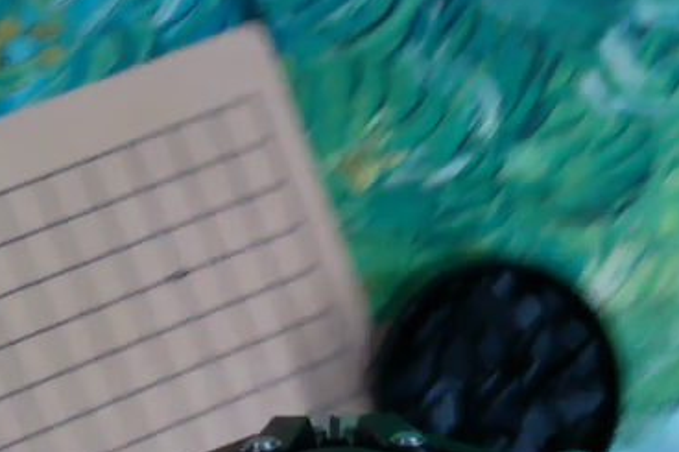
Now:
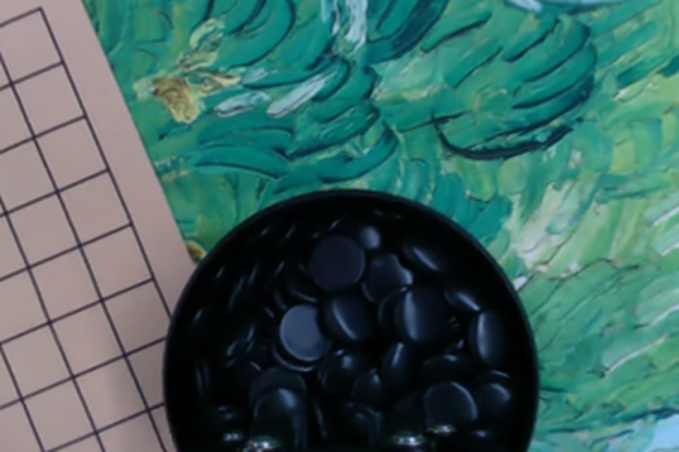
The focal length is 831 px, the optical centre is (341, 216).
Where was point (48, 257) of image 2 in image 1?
[253, 293]
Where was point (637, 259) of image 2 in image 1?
[670, 297]
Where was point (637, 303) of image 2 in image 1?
[668, 327]
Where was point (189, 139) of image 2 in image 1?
[363, 201]
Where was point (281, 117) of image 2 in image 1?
[432, 187]
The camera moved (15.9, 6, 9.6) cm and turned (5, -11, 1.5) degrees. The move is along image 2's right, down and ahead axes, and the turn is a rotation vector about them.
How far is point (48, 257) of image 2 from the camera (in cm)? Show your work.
In image 1: (253, 293)
Lens distortion: small
Corrected for the turn = (253, 293) rotated by (-5, 11, -1.5) degrees = (416, 367)
Disparity in x = 416 − 48 = 368 px
Pixels from centre = 416 − 341 = 75 px
Depth = (focal length × move right − pixels from centre × move ahead) / disparity = (831 × 15.9 − 75 × 9.6) / 368 = (13212.9 − 720) / 368 = 12492.9 / 368 = 33.9 cm
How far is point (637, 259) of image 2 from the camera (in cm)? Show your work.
In image 1: (670, 297)
Lens distortion: small
Corrected for the turn = (670, 297) rotated by (-5, 11, -1.5) degrees = (882, 372)
Disparity in x = 882 − 637 = 245 px
Pixels from centre = 882 − 341 = 541 px
Depth = (focal length × move right − pixels from centre × move ahead) / disparity = (831 × 15.9 − 541 × 9.6) / 245 = (13212.9 − 5193.6) / 245 = 8019.3 / 245 = 32.7 cm
